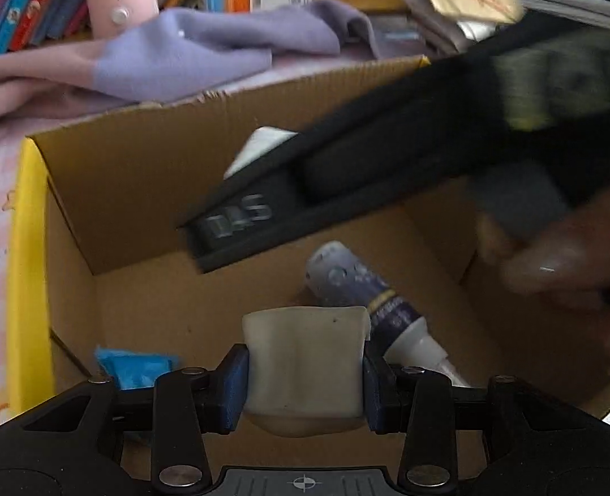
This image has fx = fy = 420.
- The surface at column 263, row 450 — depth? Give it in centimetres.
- 20.5 centimetres
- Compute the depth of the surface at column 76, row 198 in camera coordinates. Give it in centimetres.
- 21.4 centimetres
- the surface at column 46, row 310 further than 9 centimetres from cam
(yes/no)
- yes
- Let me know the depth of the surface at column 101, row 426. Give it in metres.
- 0.072 metres
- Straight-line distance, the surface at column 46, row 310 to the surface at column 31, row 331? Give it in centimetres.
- 2.1 centimetres
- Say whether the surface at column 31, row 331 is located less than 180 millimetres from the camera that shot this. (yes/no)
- yes
